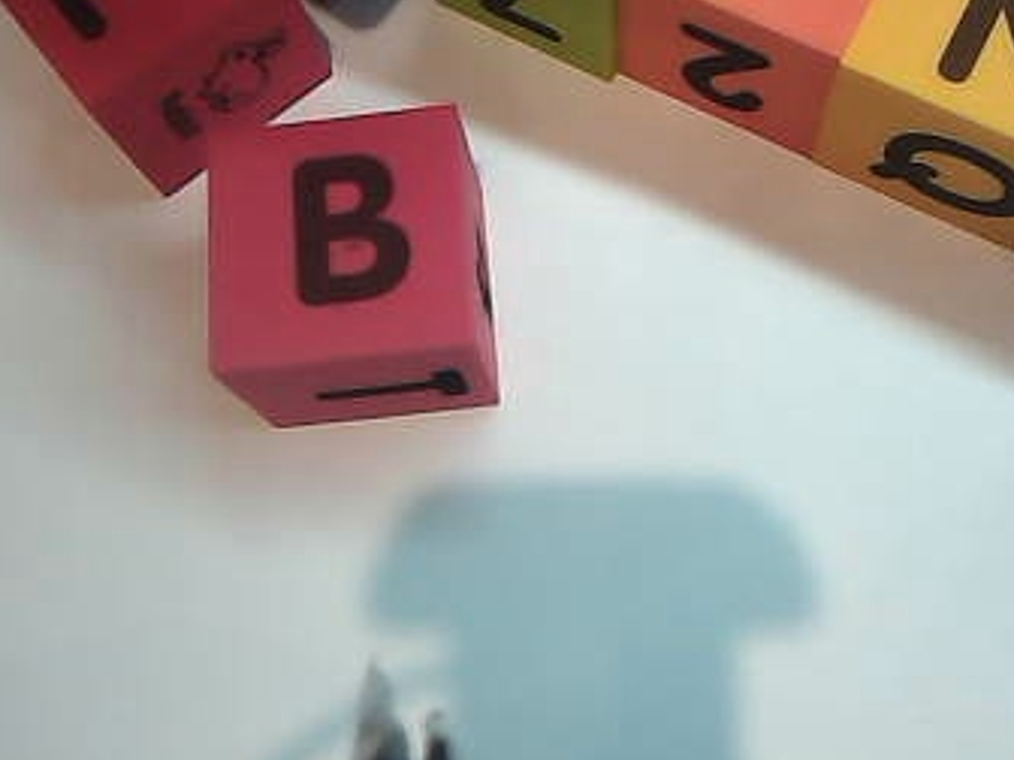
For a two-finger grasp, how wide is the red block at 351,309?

About 5.3cm.

